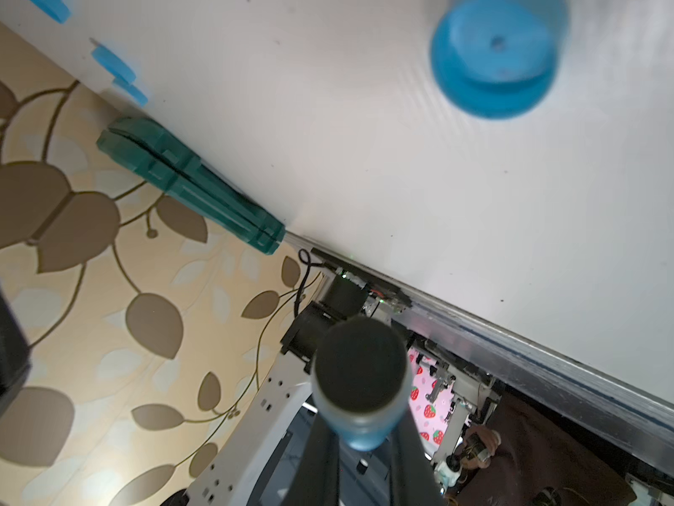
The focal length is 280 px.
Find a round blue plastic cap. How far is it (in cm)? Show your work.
Location: (496, 46)
Endpoints: (431, 59), (558, 59)
Span in the image = 558 - 431 = 127 px
True span ≈ 2.5 cm
Distance = focal length · true span / span in the image = 280 · 2.5 / 127 = 5.5 cm
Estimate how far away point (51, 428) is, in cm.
43.7
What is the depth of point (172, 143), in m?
0.323
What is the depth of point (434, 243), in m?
0.154
